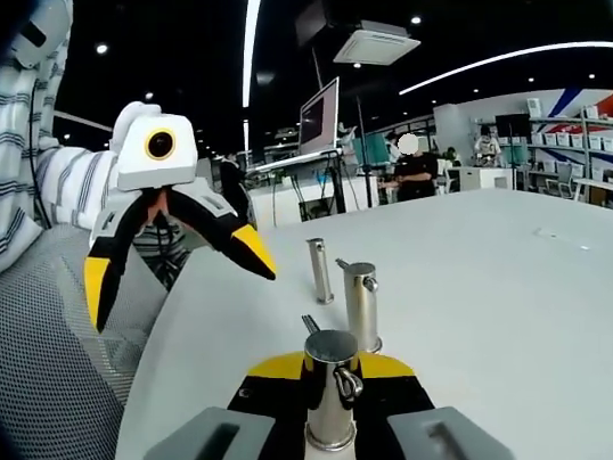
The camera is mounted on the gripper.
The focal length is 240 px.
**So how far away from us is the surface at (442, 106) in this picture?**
471.2 cm

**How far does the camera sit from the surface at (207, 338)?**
19.3 cm

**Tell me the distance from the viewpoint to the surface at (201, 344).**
18.4 cm

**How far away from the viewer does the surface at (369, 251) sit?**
34.6 cm

